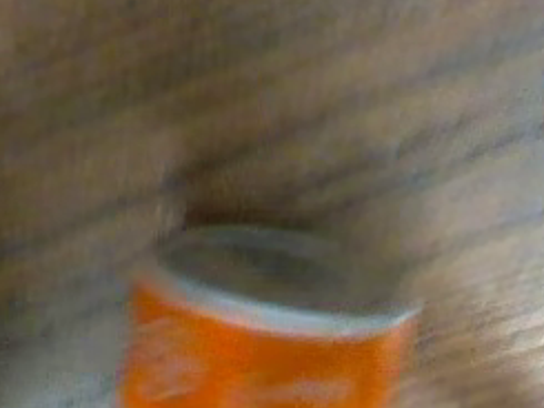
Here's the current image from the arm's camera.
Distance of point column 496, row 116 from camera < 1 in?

No

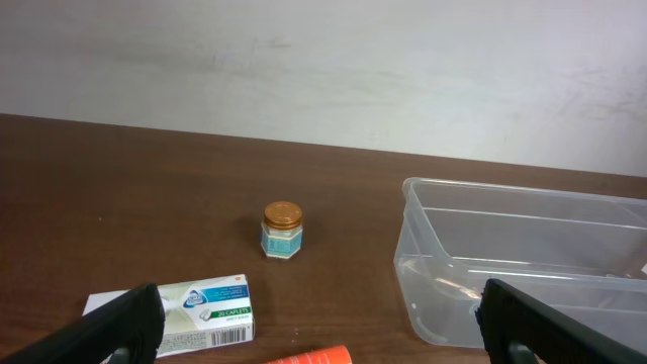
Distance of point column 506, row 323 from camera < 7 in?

Yes

